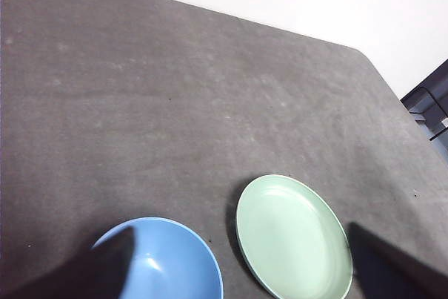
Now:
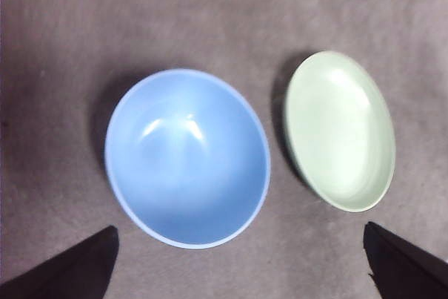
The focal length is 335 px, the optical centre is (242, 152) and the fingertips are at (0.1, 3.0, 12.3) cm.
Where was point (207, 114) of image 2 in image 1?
[165, 250]
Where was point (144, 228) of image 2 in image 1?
out of view
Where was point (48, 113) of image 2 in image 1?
[33, 277]
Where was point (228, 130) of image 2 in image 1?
[184, 260]
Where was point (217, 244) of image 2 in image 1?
out of view
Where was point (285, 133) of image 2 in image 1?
[242, 252]
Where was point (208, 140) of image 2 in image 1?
[168, 272]
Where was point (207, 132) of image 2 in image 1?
[166, 266]
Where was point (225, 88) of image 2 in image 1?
[178, 227]
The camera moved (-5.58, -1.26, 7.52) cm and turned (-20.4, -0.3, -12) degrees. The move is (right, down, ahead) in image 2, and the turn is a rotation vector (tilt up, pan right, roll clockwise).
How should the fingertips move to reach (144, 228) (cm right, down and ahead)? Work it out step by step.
Match in image 1: out of view, so can't triangulate
Depth ≈ 22.4 cm
Right of the camera = (x - centre x) * depth / focal length = (144 - 242) * 22.4 / 335 = -6.6 cm
Down from the camera = (y - centre y) * depth / focal length = (228 - 152) * 22.4 / 335 = 5.1 cm
Offset = (right, down, depth) - fingertips = (-6.6, 5.1, 22.4) - (0.1, 3.0, 12.3) = (-6.7, 2.1, 10.1) cm
If I closed now, would that point be between the fingertips? no
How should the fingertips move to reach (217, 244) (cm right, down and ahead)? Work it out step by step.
Match in image 1: out of view, so can't triangulate
Depth ≈ 25.9 cm
Right of the camera = (x - centre x) * depth / focal length = (217 - 242) * 25.9 / 335 = -1.9 cm
Down from the camera = (y - centre y) * depth / focal length = (244 - 152) * 25.9 / 335 = 7.1 cm
Offset = (right, down, depth) - fingertips = (-1.9, 7.1, 25.9) - (0.1, 3.0, 12.3) = (-2.0, 4.1, 13.6) cm
If I closed now, would that point be between the fingertips? no
